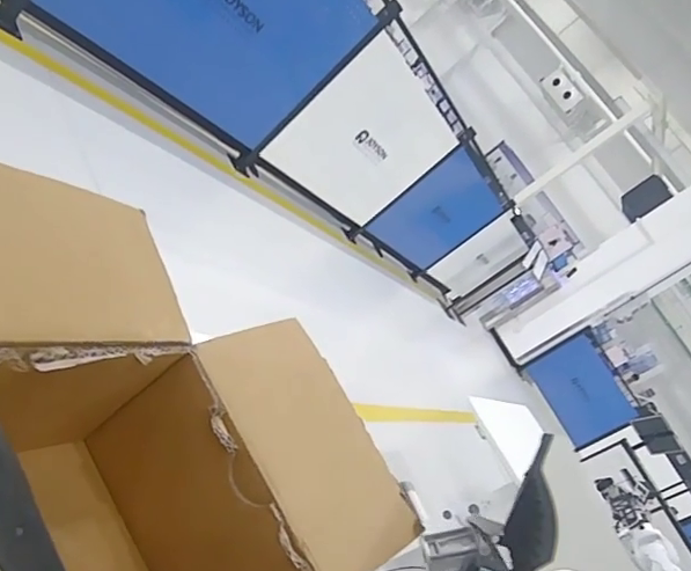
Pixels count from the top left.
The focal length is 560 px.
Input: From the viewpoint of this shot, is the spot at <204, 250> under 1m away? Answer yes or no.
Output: No.
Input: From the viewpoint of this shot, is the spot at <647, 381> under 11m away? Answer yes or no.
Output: Yes.
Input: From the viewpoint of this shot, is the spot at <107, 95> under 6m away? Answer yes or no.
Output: Yes.
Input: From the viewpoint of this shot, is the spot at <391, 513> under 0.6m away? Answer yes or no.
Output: Yes.
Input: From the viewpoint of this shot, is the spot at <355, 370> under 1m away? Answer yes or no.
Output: No.
